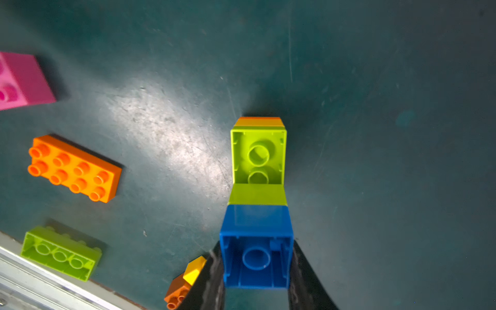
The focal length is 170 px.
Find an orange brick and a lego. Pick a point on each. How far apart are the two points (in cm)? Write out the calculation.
Orange brick: at (71, 168), depth ~ 14.9 cm
Lego: at (49, 248), depth ~ 17.4 cm
Offset in the image plane ~ 9.0 cm
Depth offset = 17.4 - 14.9 = 2.5 cm
Straight-line distance = sqrt(offset in the image plane**2 + depth offset**2) = sqrt(9.0**2 + 2.5**2) = 9.3 cm
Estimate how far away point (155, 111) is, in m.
0.142
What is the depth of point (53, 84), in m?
0.138
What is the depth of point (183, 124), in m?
0.145
